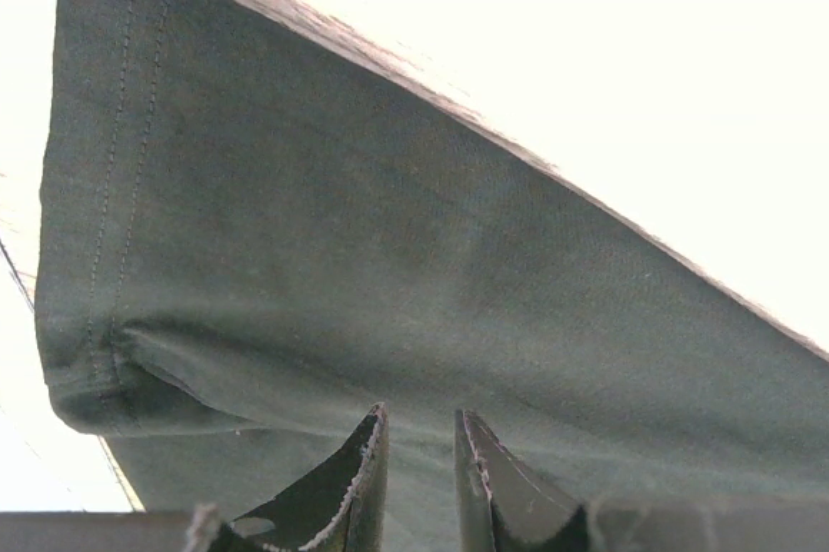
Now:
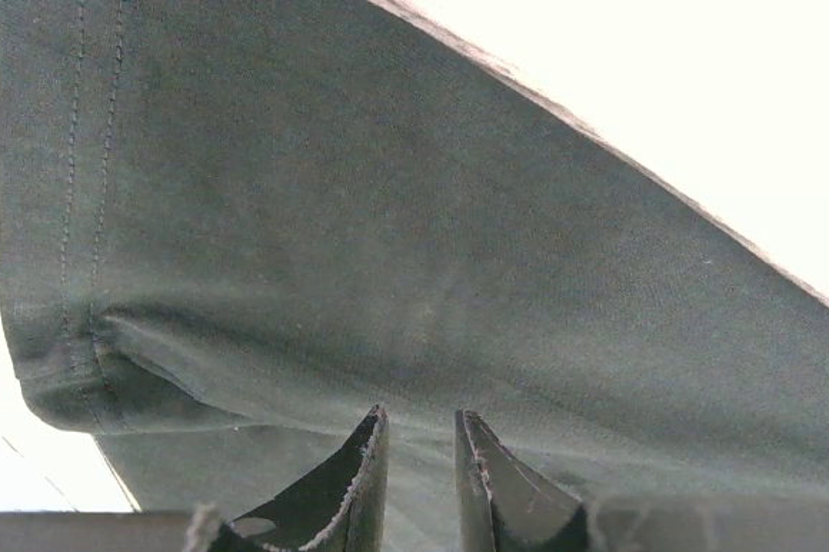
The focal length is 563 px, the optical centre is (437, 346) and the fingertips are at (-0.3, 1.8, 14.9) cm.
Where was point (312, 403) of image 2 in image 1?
[308, 407]
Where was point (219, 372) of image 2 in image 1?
[224, 379]
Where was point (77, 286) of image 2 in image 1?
[103, 301]
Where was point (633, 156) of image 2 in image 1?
[581, 187]
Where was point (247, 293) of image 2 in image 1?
[251, 307]
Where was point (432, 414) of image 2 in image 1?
[415, 415]
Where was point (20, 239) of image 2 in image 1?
[57, 260]
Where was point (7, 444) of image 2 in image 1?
[28, 446]
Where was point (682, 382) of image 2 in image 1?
[636, 382]
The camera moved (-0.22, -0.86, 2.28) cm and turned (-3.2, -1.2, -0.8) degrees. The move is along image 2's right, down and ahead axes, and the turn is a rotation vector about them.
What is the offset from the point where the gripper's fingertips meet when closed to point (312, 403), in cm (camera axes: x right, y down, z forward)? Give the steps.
In image 1: (308, 407)
Lens distortion: small
With the camera's turn undone = (308, 407) rotated by (3.2, 1.2, 0.8) degrees = (320, 373)
Shift in y = 373 - 403 = -30 px
Pixels from centre = 373 - 346 = 27 px
Depth = (focal length · move down - pixels from centre · move ahead) / shift = (563 · (-0.86) - 27 · 2.28) / (-30) = (-484.18 - 61.56) / (-30) = -545.74 / (-30) = 18.2 cm
Right of the camera = (x - centre x) · depth / focal length = (312 - 437) · 18.2 / 563 = -4.0 cm
Down from the camera = (y - centre y) · depth / focal length = (403 - 346) · 18.2 / 563 = 1.8 cm
From the fingertips = (right, down, depth) - fingertips = (-4.0, 1.8, 18.2) - (-0.3, 1.8, 14.9) = (-3.7, 0.0, 3.3) cm
If I closed now, would that point be between the fingertips? no
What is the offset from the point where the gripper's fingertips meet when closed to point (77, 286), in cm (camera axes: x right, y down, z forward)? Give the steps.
In image 1: (103, 301)
Lens distortion: small
With the camera's turn undone = (103, 301) rotated by (3.2, 1.2, 0.8) degrees = (118, 265)
Shift in x = 118 - 77 = 41 px
Pixels from centre = 118 - 437 = -319 px
Depth = (focal length · move right - pixels from centre · move ahead) / shift = (563 · (-0.22) - (-319) · 2.28) / 41 = (-123.86 - (-727.32)) / 41 = 603.46 / 41 = 14.7 cm
Right of the camera = (x - centre x) · depth / focal length = (77 - 437) · 14.7 / 563 = -9.4 cm
Down from the camera = (y - centre y) · depth / focal length = (286 - 346) · 14.7 / 563 = -1.6 cm
From the fingertips = (right, down, depth) - fingertips = (-9.4, -1.6, 14.7) - (-0.3, 1.8, 14.9) = (-9.1, -3.4, -0.2) cm
If I closed now, would that point be between the fingertips? no
